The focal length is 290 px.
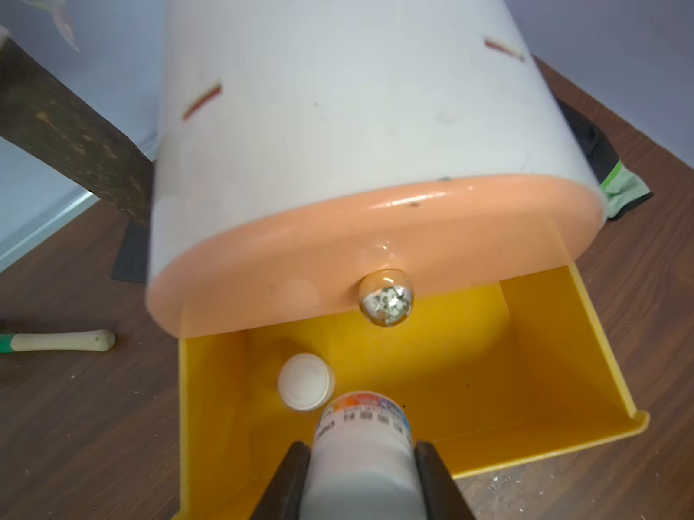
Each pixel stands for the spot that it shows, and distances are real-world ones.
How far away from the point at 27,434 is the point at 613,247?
0.684m

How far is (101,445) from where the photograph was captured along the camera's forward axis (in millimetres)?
302

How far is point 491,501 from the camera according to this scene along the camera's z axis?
10.32 inches

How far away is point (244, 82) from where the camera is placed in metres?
0.098

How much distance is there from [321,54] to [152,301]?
0.329 ft

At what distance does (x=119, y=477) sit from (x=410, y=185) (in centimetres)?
39.6

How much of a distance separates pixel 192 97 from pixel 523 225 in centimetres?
12.4

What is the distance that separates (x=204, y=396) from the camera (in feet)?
0.546

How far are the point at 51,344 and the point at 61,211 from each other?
0.578 ft

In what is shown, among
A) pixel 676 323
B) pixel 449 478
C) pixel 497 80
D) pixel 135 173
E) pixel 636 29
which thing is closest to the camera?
pixel 449 478

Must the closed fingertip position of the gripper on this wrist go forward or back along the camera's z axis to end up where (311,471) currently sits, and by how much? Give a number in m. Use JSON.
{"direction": "back", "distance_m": 0.019}

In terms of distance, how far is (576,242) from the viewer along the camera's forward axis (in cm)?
12.0

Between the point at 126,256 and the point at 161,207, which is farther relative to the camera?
the point at 126,256

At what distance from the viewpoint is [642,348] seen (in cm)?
30.0

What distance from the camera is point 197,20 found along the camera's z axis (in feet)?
0.407

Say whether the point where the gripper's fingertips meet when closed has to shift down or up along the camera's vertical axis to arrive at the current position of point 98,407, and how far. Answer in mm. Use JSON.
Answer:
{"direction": "down", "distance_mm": 92}

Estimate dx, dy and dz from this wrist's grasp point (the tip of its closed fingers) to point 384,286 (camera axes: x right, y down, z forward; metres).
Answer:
(0.010, -0.046, 0.013)

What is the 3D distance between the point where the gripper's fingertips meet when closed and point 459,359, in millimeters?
166

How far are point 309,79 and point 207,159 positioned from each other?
39 mm

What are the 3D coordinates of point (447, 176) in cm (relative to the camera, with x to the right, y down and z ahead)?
(2.7, -2.0, 7.6)

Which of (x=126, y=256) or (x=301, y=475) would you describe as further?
(x=126, y=256)

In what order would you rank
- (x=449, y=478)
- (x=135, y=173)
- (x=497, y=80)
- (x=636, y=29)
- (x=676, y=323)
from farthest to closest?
1. (x=636, y=29)
2. (x=676, y=323)
3. (x=135, y=173)
4. (x=497, y=80)
5. (x=449, y=478)

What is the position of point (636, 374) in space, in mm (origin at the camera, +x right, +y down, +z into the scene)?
(310, 114, 292)

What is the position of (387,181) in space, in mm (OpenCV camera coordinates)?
(11, -18, 75)

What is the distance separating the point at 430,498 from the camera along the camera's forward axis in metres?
0.065

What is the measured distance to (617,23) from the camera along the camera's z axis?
394mm

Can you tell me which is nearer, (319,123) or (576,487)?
(319,123)
